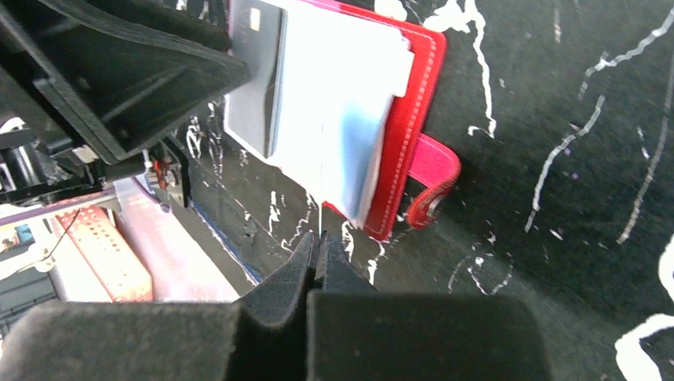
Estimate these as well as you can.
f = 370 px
(1) Could you estimate how far the spot at column 619, row 85 is from the camera (mm)?
Solution: about 109 mm
(2) Can you tell how far the spot at column 98, row 75 is from the camera (mm)?
Solution: about 170 mm
(3) Depth to the spot at column 203, row 255, please. Answer in mm.
Solution: about 448 mm
(4) Tell me the distance from the camera to the spot at column 62, row 180. Answer in mm.
Solution: about 373 mm
